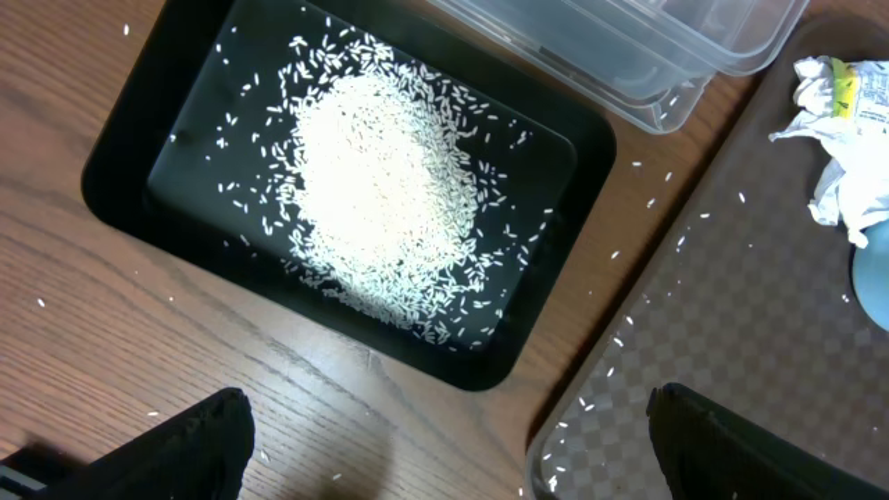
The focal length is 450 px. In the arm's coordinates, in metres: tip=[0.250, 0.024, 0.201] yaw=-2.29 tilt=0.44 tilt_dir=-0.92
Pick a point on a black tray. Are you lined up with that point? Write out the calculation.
Black tray: pixel (153, 196)
Where the gripper would land: (416, 294)
Offset right in the picture ~ -0.170 m
Offset up in the picture ~ 0.064 m
Picture right, in the arm's axes = (cos(yaw), sin(yaw)) = (cos(-2.29), sin(-2.29)) = (-0.659, -0.752)
Picture up, in the arm's axes = (-sin(yaw), cos(yaw)) = (0.752, -0.659)
Move = offset right * picture right + offset up * picture up = -0.170 * (-0.659, -0.752) + 0.064 * (0.752, -0.659) = (0.160, 0.086) m
Goal = tip + move = (0.250, 0.024) + (0.160, 0.086) = (0.410, 0.110) m
Distance to move = sqrt(0.160**2 + 0.086**2) = 0.182 m
Lined up (within 0.02 m)? 0.182 >= 0.02, so no
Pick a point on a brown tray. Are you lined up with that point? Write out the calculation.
Brown tray: pixel (742, 324)
Where the gripper would land: (416, 294)
Offset right in the picture ~ 0.233 m
Offset up in the picture ~ -0.022 m
Picture right, in the arm's axes = (cos(yaw), sin(yaw)) = (cos(-2.29), sin(-2.29)) = (-0.659, -0.752)
Picture up, in the arm's axes = (-sin(yaw), cos(yaw)) = (0.752, -0.659)
Move = offset right * picture right + offset up * picture up = 0.233 * (-0.659, -0.752) + (-0.022) * (0.752, -0.659) = (-0.170, -0.161) m
Goal = tip + move = (0.250, 0.024) + (-0.170, -0.161) = (0.080, -0.137) m
Distance to move = sqrt((-0.170)**2 + (-0.161)**2) = 0.234 m
Lined up (within 0.02 m)? 0.234 >= 0.02, so no
